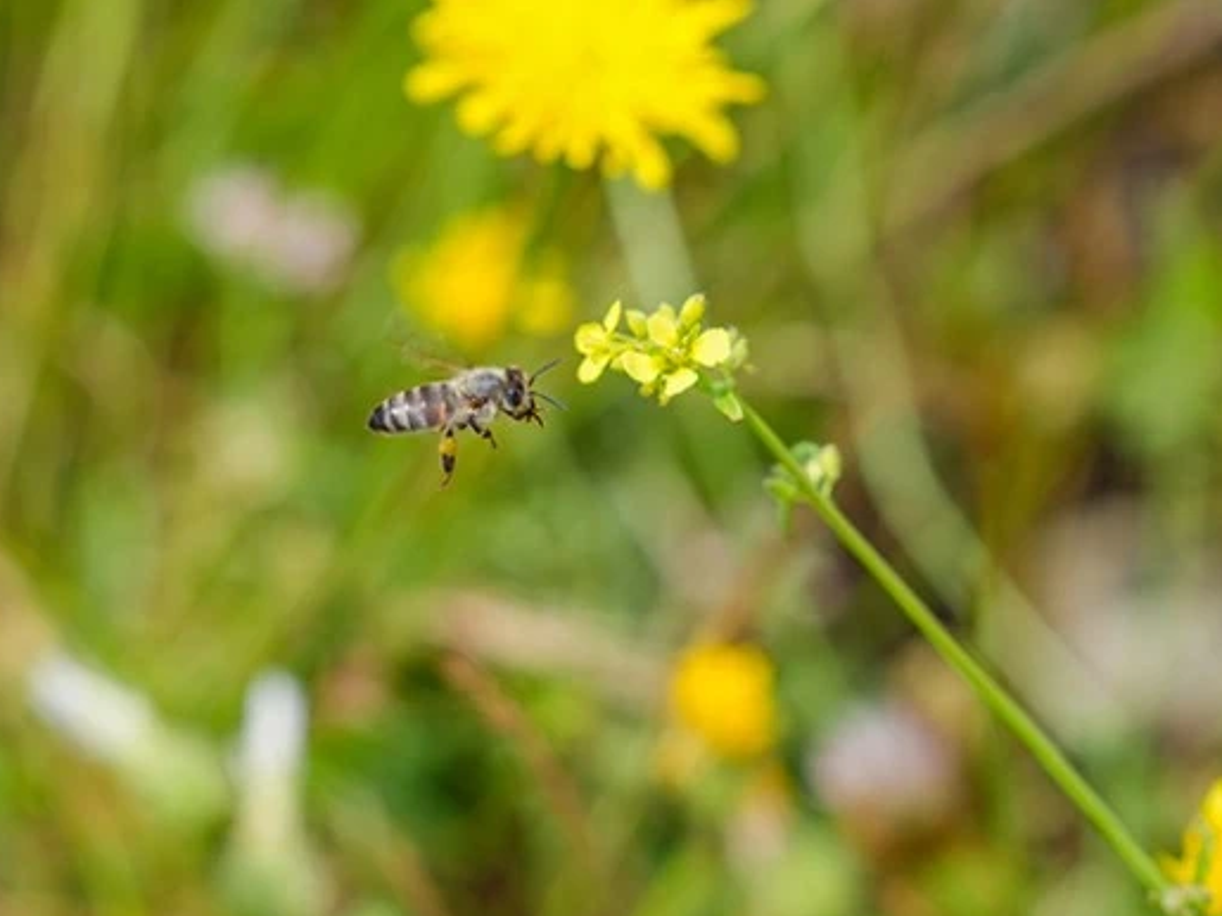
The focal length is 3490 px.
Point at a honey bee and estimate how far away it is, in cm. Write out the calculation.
Pixel: (463, 406)
Opposite edges: (366, 428), (549, 395)
Size in the image = √((549 − 366)² + (428 − 395)²) = 186 px
Real size ≈ 1.4 cm
Depth = focal length × real size ÷ size in the image = 3490 × 1.4 ÷ 186 = 26.3 cm
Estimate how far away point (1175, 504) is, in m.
0.353
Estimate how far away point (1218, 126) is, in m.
0.374
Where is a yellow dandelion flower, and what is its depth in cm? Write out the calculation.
Pixel: (584, 46)
Opposite edges: (423, 17), (765, 88)
Size in the image = √((765 − 423)² + (88 − 17)²) = 349 px
Real size ≈ 2.8 cm
Depth = focal length × real size ÷ size in the image = 3490 × 2.8 ÷ 349 = 28.0 cm
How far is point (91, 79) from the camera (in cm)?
35.7
